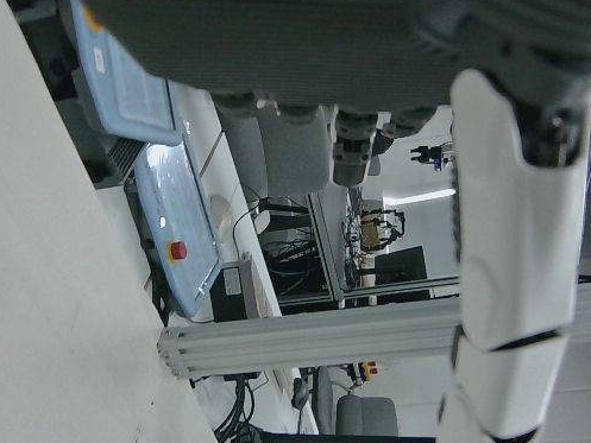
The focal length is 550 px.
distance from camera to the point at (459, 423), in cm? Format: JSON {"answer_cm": 17}
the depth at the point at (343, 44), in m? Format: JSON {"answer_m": 0.09}
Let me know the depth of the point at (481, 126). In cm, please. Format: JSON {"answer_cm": 9}
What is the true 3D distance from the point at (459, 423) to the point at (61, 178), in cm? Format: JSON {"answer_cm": 47}
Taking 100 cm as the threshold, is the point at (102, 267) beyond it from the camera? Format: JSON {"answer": false}
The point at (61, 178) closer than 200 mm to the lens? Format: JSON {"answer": false}
